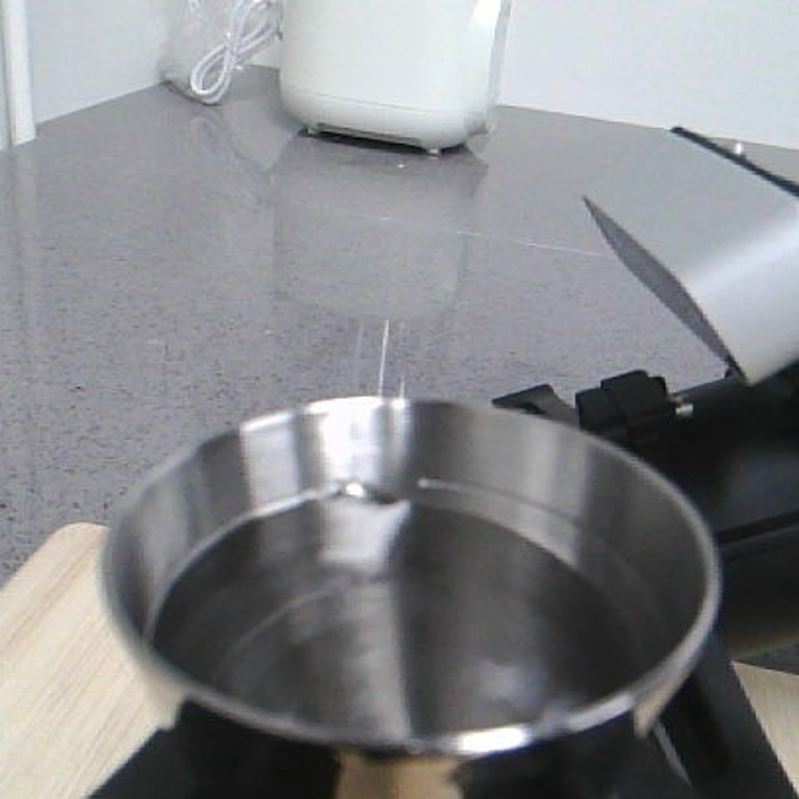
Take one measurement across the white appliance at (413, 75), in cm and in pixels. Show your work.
Real span ≈ 20.6 cm
Opposite edges: (281, 75), (497, 75)
Apparent span = 497 − 281 = 216 px
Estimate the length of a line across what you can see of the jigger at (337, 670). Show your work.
Real span ≈ 3.9 cm
Opposite edges: (144, 670), (690, 670)
Apparent span = 690 − 144 = 546 px
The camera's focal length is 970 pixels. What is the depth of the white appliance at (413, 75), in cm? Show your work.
Depth = focal length × real span / apparent span = 970 × 20.6 / 216 = 92.5 cm
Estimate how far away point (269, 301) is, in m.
0.555
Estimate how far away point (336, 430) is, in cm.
9.8
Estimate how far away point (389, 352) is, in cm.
51.1
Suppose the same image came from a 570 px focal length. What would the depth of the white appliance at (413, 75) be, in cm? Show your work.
Depth = focal length × real span / apparent span = 570 × 20.6 / 216 = 54.4 cm
